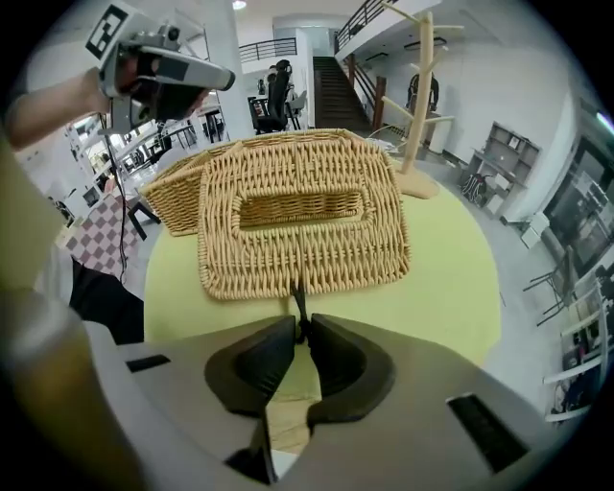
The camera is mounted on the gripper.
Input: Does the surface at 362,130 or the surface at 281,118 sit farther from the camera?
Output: The farther one is the surface at 362,130.
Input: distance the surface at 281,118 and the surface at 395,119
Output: That's roughly 13.8 ft.
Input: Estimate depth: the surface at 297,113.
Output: Around 5.9 ft.
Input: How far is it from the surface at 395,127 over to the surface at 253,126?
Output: Roughly 15.0 ft in a straight line.
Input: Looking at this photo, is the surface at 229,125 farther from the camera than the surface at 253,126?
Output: No
